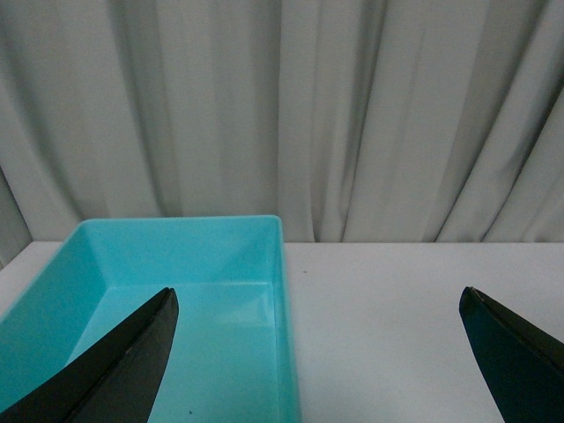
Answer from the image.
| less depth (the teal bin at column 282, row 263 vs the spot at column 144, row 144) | The teal bin at column 282, row 263 |
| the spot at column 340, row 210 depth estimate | 0.541 metres |
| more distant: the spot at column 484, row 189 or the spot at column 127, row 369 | The spot at column 484, row 189 |
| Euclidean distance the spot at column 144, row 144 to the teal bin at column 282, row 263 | 0.256 metres |
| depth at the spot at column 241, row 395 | 0.342 metres |
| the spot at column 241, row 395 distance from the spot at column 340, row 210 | 0.300 metres |
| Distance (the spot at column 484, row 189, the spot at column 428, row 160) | 0.111 metres |
